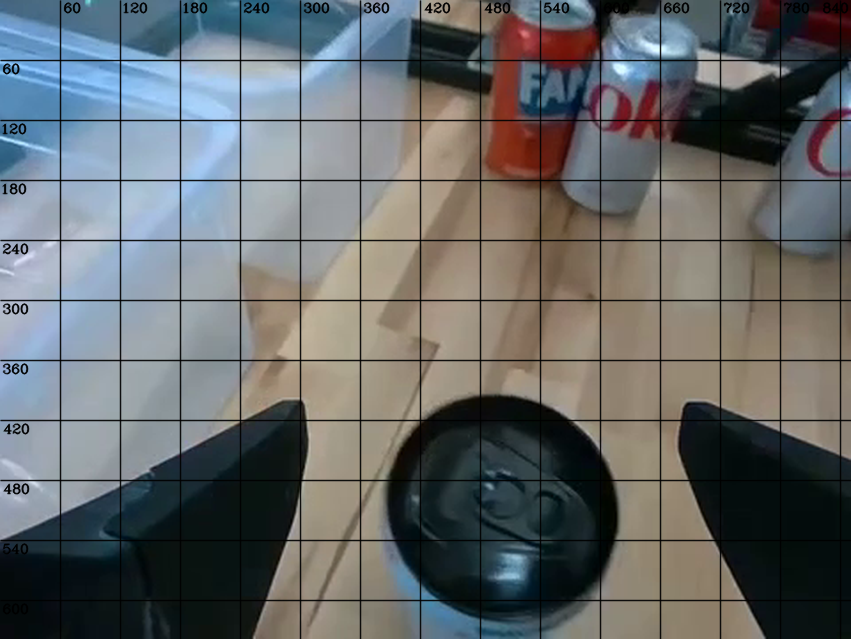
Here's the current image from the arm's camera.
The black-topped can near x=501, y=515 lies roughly 1 in from the fingertips.
